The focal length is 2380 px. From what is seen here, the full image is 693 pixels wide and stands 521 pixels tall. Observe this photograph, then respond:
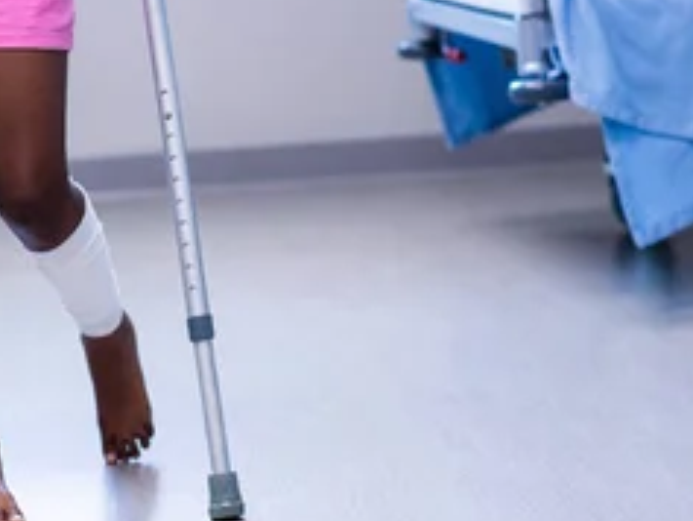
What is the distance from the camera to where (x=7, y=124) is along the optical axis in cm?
296

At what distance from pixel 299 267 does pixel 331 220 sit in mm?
629

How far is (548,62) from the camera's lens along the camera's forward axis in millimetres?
4601

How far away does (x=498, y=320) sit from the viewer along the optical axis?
166 inches

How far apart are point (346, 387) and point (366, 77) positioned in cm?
251

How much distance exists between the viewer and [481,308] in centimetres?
432

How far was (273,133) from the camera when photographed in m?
6.13

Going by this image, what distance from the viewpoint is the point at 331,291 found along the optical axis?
4588 mm

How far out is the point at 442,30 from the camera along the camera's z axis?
17.4ft

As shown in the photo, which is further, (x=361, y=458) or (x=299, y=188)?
(x=299, y=188)

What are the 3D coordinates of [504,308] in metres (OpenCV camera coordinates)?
(0.28, 0.09, 4.31)

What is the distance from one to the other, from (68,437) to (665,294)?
1323mm

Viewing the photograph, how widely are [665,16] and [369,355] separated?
34.7 inches

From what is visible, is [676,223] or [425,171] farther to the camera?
[425,171]

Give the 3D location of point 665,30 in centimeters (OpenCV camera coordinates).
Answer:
(58, -42, 432)

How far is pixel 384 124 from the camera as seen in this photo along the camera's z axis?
20.3ft

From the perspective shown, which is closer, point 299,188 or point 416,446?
point 416,446

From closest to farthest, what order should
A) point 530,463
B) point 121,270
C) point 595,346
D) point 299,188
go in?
1. point 530,463
2. point 595,346
3. point 121,270
4. point 299,188

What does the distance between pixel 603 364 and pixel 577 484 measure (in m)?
0.73

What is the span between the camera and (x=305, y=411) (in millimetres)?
3585

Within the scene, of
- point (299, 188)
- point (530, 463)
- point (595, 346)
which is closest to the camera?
point (530, 463)

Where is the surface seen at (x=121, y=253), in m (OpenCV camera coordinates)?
(-0.49, -0.02, 5.17)

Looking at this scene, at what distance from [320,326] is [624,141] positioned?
0.66m
